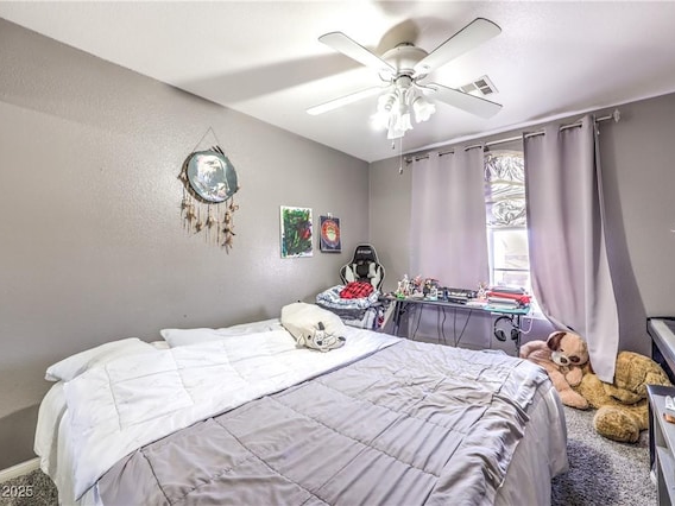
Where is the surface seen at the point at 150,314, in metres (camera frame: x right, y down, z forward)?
(-1.34, 0.44, 2.19)

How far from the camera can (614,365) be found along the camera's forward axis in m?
2.28

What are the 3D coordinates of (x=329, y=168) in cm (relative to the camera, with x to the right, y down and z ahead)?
(-8, -101, 356)

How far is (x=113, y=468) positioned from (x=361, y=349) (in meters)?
1.36

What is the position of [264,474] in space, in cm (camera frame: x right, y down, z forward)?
(-22, 68, 92)

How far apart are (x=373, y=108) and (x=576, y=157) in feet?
6.15

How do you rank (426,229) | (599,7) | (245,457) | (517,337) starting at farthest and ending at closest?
(426,229)
(517,337)
(599,7)
(245,457)

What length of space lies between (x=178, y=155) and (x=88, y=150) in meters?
0.55

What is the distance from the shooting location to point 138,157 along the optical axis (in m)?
2.14

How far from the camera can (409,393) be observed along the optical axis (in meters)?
1.39

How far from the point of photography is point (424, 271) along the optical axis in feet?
11.5

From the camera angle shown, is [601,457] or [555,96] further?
[555,96]

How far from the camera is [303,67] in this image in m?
2.02

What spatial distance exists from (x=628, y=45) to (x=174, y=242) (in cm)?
327

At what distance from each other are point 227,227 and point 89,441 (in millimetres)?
1763

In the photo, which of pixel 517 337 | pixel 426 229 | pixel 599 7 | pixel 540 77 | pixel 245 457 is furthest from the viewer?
pixel 426 229

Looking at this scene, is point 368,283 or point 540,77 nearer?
point 540,77

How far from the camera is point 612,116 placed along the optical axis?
2467mm

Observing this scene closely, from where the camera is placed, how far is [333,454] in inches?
39.3

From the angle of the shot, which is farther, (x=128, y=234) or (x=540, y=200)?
(x=540, y=200)

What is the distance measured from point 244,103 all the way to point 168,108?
58cm

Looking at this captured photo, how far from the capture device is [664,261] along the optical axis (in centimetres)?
231

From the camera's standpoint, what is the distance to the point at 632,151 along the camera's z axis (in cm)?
243
